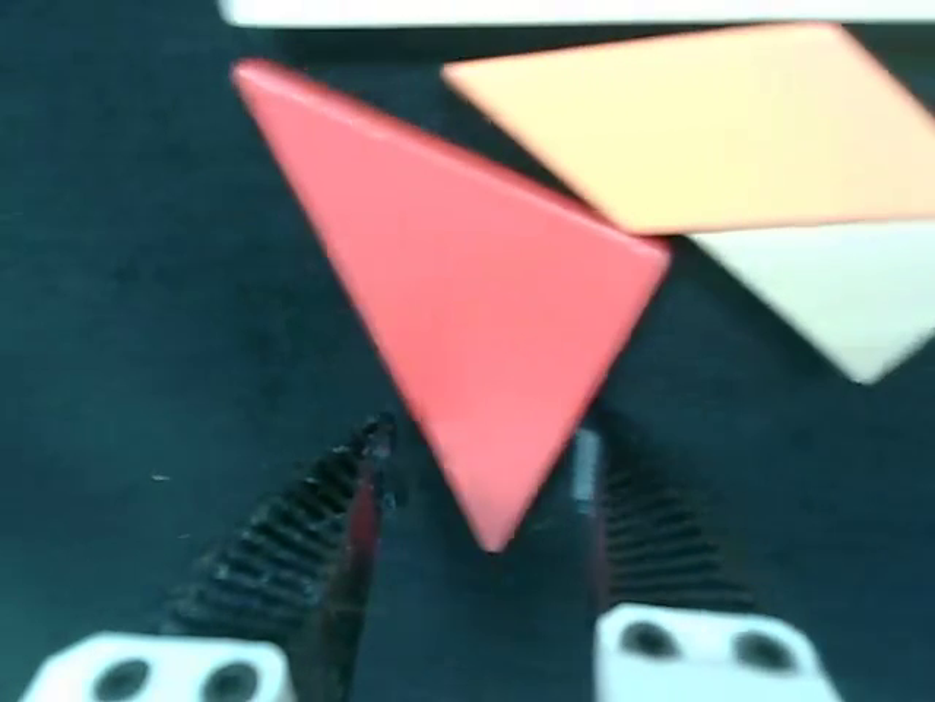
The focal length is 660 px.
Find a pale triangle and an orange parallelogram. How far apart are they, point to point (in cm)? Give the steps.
Pale triangle: pixel (834, 291), depth ~ 10.1 cm
Orange parallelogram: pixel (718, 125), depth ~ 9.1 cm
Gap across the image ~ 3.1 cm
Depth gap = 10.1 - 9.1 = 1.0 cm
Straight-line distance = sqrt(gap across the image**2 + depth gap**2) = sqrt(3.1**2 + 1.0**2) = 3.3 cm
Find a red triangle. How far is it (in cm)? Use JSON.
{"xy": [468, 322], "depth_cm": 11.3}
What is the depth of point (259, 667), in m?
0.074
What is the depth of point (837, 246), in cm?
9.7
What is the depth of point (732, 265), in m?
0.102
